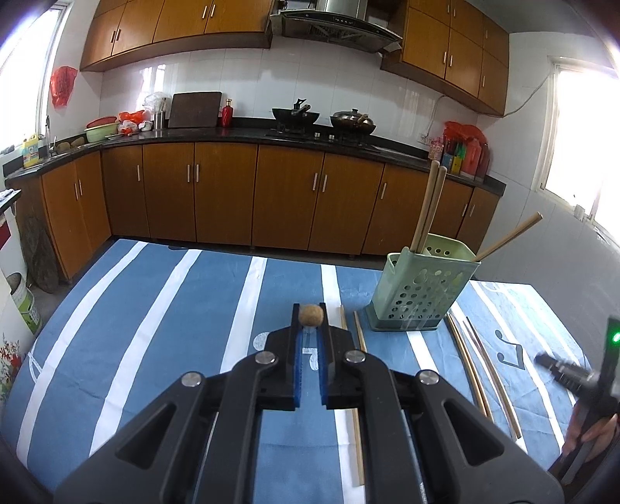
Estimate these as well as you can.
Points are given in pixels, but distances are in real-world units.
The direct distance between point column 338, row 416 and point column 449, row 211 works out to 1.74 m.
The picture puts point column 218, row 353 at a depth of 0.26 m.
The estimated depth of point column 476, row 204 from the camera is 1.53 m.
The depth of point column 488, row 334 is 0.35 m.
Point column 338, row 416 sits 0.22 m from the camera.
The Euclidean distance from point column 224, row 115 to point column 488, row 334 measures 1.93 m.
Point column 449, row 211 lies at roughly 1.54 m from the camera.
